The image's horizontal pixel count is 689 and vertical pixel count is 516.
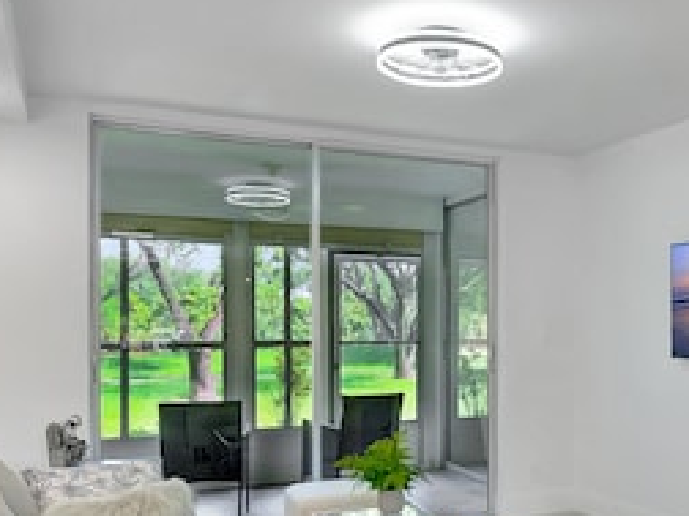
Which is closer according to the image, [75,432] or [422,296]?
[75,432]

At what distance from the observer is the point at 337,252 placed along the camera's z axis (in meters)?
5.37

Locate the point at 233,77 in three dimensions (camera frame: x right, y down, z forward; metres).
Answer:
(-0.51, -0.87, 4.26)

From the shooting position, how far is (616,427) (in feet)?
16.7

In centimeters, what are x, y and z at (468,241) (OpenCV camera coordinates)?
(91, -11, 568)

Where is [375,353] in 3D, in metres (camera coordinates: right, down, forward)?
(0.24, 0.65, 5.39)

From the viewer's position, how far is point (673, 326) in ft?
14.7

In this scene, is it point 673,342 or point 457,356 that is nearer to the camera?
point 673,342

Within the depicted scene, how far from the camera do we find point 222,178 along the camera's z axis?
208 inches

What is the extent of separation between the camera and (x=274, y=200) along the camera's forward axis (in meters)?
5.28

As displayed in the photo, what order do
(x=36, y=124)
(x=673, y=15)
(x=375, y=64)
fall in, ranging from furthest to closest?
(x=36, y=124), (x=375, y=64), (x=673, y=15)

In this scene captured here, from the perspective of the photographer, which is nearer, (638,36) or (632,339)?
(638,36)

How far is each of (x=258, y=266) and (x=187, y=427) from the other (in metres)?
1.08

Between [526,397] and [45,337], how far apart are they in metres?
3.03

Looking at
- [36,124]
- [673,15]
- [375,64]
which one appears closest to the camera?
[673,15]

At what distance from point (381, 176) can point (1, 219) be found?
2253 mm

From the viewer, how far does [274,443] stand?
5.21m

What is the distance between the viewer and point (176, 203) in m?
5.18

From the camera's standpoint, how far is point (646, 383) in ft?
15.8

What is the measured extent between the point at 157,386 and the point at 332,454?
113cm

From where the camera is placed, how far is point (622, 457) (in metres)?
5.02

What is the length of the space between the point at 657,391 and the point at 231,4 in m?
3.28

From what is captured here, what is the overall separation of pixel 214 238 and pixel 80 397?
48.4 inches
